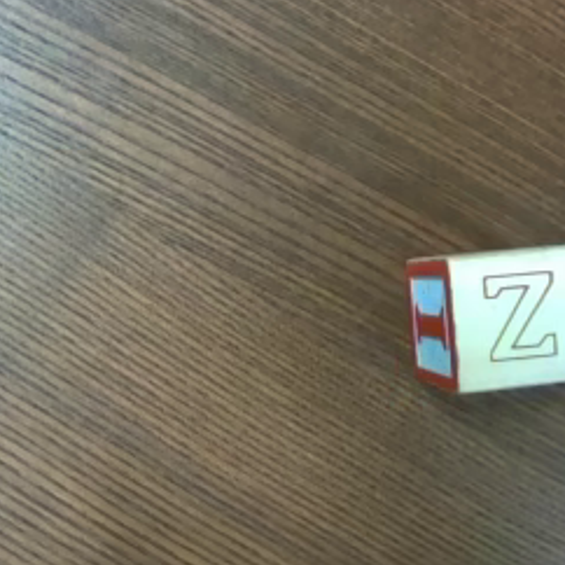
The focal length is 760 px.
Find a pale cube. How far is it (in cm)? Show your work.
Pixel: (498, 300)
Endpoints: (494, 253), (505, 388)
Apparent size = sqrt((505 - 494)^2 + (388 - 253)^2) = 135 px
Physical size: about 2.9 cm
Distance = focal length * physical size / apparent size = 760 * 2.9 / 135 = 16.3 cm
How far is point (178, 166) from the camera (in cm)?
18.7
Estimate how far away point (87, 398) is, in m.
0.187
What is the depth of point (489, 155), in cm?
19.4
